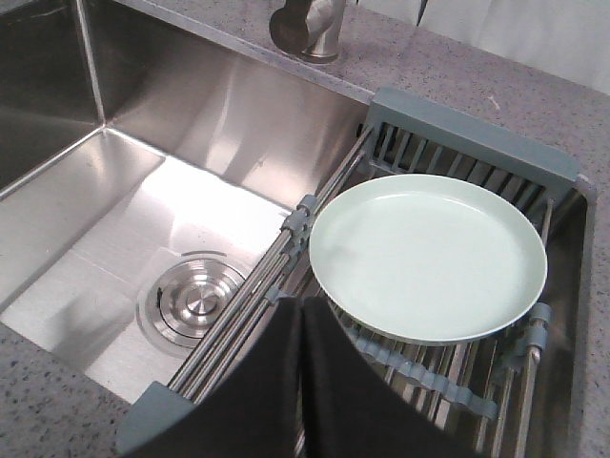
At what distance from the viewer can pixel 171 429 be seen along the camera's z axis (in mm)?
63

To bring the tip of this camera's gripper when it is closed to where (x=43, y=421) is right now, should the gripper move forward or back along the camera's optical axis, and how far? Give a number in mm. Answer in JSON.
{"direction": "forward", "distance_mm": 95}

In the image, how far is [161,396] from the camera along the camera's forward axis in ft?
0.764

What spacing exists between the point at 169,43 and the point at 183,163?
167 millimetres

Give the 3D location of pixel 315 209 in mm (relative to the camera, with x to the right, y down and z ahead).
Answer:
(7, -5, 369)

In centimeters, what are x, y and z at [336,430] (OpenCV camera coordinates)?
(0.4, 2.9, 6.3)

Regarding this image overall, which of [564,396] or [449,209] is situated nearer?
[564,396]

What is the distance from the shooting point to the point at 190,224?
583mm

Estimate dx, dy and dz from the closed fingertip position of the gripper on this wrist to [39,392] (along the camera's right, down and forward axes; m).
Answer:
(-0.126, 0.054, 0.103)

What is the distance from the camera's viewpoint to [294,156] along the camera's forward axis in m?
0.549

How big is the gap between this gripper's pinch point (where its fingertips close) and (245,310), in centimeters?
19.3

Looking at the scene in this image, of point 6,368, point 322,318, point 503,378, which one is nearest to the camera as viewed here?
point 322,318

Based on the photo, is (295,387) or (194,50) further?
(194,50)

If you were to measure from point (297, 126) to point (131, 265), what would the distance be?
0.244 m

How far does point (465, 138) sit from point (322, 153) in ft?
0.550

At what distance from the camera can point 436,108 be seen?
17.24 inches

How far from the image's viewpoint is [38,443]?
0.209 m

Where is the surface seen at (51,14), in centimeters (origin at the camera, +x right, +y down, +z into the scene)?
(-28.6, -22.7, 53.0)

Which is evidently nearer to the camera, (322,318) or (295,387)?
(295,387)

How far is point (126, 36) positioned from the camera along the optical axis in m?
0.565

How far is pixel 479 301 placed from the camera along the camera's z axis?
335 millimetres

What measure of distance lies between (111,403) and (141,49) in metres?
0.479

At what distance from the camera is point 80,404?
0.223m

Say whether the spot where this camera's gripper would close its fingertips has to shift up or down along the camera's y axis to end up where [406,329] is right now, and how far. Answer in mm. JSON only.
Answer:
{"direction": "down", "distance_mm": 47}

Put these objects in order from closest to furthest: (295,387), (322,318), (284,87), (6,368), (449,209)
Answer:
(295,387)
(322,318)
(6,368)
(449,209)
(284,87)

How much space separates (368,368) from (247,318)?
0.760ft

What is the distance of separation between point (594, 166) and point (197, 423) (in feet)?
1.509
